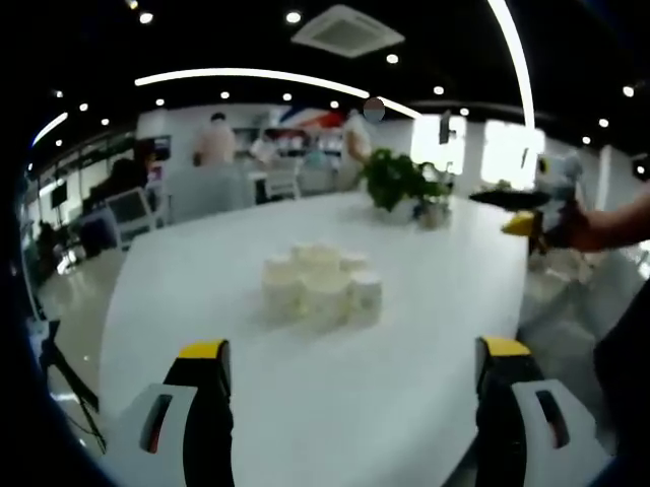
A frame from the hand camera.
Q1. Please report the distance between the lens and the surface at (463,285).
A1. Roughly 47.0 centimeters.

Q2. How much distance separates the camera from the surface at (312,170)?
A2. Roughly 302.6 centimeters.

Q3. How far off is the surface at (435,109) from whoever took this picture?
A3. Roughly 437.4 centimeters.

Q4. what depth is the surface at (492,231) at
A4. Roughly 90.5 centimeters.

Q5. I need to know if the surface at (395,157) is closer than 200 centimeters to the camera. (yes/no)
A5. Yes.

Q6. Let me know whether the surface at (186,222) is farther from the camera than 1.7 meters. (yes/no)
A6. No.

